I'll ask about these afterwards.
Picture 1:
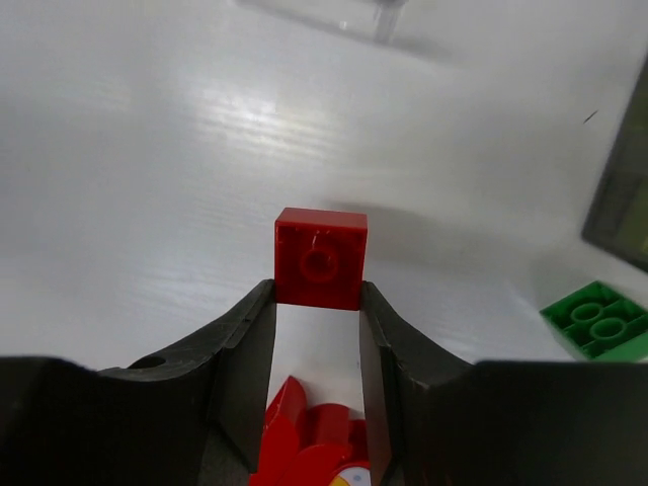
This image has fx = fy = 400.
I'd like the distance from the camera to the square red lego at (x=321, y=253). Around 13.9 centimeters
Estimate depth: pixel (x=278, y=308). Around 20.6 centimeters
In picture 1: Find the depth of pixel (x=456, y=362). Around 7.6 centimeters
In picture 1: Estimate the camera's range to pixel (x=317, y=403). Around 21.8 centimeters
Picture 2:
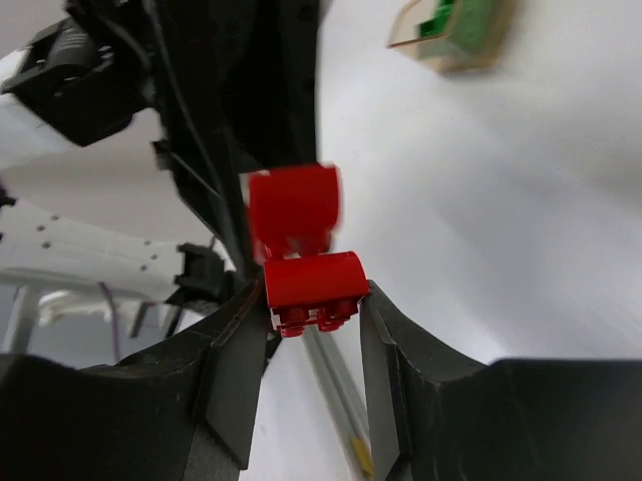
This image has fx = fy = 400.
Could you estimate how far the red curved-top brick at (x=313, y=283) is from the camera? Around 12.7 centimeters
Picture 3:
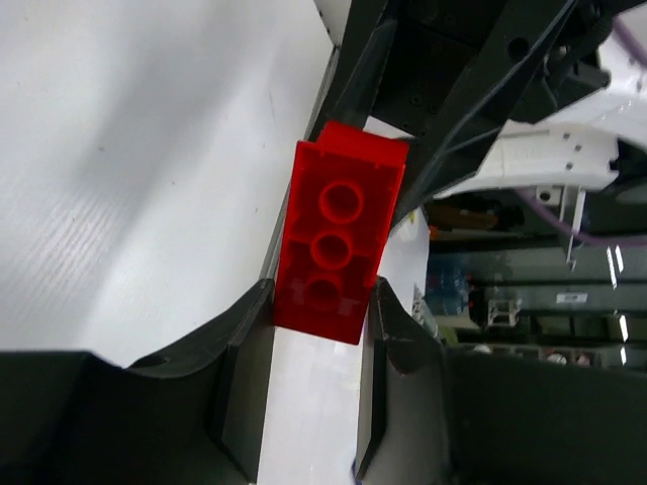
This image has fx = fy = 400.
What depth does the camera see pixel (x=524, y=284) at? Around 446.5 centimeters
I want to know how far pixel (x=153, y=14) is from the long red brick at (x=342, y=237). Around 29.8 centimeters
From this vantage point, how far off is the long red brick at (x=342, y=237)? Around 11.9 centimeters
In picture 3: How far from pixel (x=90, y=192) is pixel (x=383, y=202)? Around 22.1 centimeters
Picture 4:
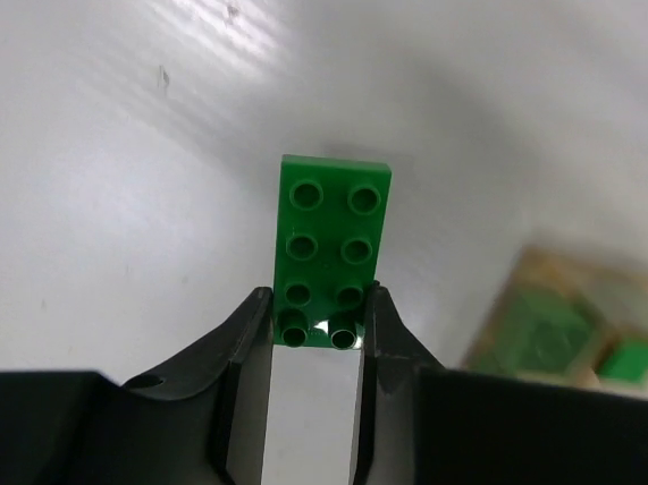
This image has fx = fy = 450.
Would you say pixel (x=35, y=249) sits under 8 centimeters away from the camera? No
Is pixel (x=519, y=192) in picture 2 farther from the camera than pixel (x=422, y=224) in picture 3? No
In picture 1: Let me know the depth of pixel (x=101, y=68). Around 18.3 centimeters
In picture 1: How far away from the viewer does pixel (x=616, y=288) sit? Around 19.1 centimeters
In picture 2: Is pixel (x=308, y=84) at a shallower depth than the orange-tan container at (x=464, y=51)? Yes
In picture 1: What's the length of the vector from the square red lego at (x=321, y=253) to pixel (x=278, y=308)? Around 7.7 centimeters
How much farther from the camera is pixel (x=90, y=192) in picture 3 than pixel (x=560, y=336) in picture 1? 7.6 centimeters
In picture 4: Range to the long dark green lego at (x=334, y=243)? Around 13.5 centimeters
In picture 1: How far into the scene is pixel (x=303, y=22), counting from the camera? Around 17.2 centimeters
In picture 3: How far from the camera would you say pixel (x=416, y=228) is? Around 100.0 centimeters
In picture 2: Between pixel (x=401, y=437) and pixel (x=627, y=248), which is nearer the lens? Pixel (x=401, y=437)
